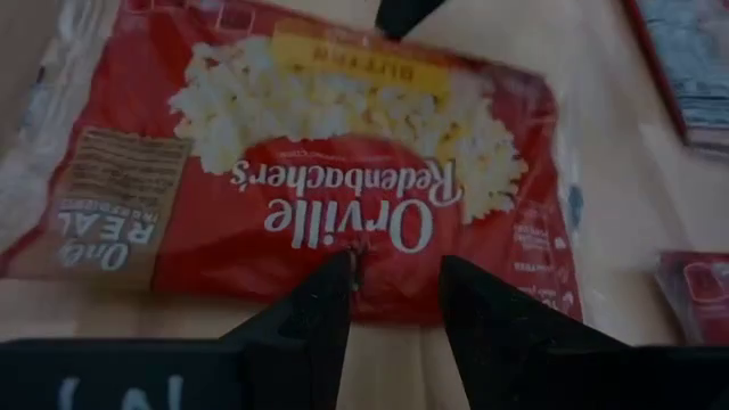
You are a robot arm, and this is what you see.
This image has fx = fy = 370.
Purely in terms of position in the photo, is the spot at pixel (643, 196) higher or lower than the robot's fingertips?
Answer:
higher
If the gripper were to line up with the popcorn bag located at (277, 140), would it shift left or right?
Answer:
left
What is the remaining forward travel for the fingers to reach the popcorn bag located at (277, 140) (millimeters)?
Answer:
18 millimeters
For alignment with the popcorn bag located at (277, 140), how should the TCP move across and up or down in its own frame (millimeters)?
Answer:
38 millimeters left / 36 millimeters up
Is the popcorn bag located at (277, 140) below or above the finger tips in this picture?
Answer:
above
